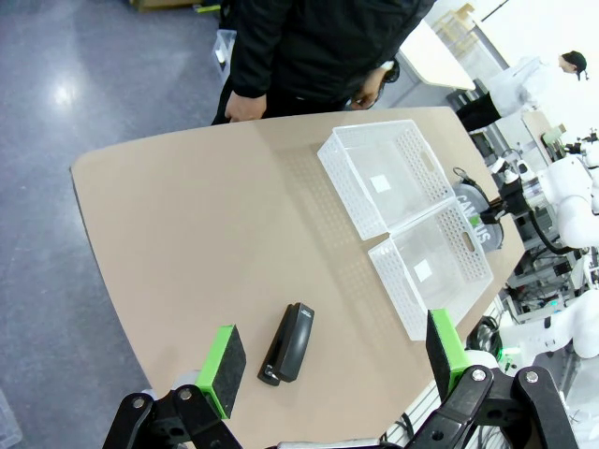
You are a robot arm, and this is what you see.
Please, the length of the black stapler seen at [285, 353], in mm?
120
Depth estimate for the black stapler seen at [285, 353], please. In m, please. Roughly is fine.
0.41
